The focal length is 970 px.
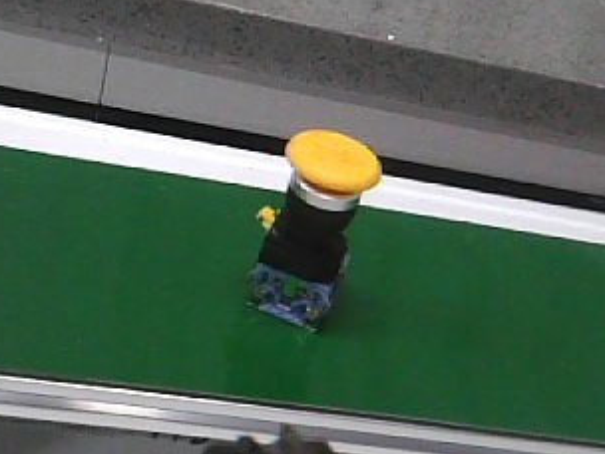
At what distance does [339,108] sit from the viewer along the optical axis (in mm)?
655

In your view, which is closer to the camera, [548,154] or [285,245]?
[285,245]

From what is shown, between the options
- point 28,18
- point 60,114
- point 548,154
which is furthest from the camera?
point 548,154

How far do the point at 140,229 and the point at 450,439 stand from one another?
0.162 m

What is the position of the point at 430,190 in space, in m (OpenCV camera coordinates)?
(0.088, -0.025, 0.678)

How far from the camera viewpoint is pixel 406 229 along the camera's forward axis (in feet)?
1.605

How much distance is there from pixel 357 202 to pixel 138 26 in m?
0.278

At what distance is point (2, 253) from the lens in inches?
15.49

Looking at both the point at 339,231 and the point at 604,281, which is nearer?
the point at 339,231

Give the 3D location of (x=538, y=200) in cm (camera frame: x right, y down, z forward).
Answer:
(17.1, -1.9, 72.0)

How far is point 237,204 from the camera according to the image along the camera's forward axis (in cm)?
46.8

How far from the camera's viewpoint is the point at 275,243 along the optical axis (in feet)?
1.274

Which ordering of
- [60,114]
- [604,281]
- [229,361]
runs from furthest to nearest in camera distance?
[60,114] → [604,281] → [229,361]

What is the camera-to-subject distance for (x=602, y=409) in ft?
1.356

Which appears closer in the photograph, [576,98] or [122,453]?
[122,453]

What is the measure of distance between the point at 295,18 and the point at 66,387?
0.333 meters

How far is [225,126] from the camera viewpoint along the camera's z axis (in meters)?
0.658

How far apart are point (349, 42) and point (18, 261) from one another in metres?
0.297

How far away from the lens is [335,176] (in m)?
0.367

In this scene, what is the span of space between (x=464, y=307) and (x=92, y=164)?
0.187m

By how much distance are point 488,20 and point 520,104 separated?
0.078 m

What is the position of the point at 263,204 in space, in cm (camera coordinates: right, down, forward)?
(-1.9, -1.1, 47.4)

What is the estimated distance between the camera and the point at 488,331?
438mm
